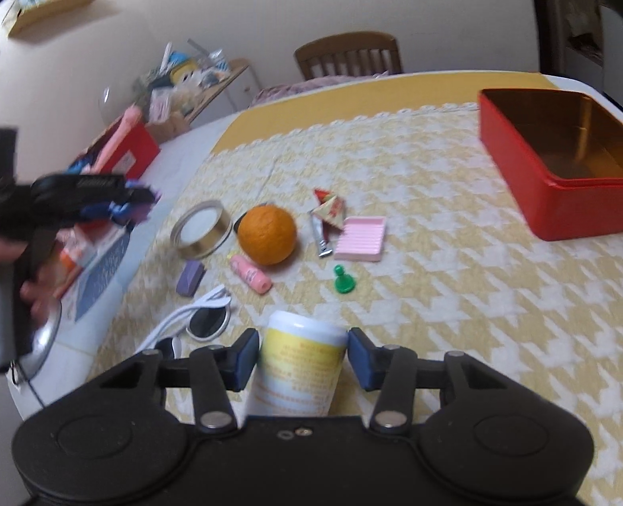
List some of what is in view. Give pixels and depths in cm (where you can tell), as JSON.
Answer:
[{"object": "white-and-yellow plastic bottle", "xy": [299, 364], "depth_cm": 11.5}, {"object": "open red metal tin", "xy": [558, 161]}]

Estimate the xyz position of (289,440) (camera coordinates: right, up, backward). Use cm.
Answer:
(-0.4, -3.7, -5.0)

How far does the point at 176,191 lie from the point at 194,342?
32.5cm

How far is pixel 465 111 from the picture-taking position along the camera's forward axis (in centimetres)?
35.1

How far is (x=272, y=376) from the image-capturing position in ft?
0.38

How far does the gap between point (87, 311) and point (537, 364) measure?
1.773ft

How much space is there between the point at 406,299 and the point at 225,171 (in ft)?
1.15

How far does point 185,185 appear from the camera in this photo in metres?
0.48

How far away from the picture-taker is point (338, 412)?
174mm

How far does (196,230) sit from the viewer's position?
1.079 feet

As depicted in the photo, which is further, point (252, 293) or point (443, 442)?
point (252, 293)

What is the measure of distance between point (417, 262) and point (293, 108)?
1.405 feet

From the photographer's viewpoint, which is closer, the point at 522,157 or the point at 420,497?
the point at 420,497

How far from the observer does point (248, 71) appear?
1075mm

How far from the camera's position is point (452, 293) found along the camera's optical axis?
0.20m

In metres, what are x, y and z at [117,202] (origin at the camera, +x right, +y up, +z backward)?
(-0.169, 0.046, -0.217)

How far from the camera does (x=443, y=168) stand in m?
0.29
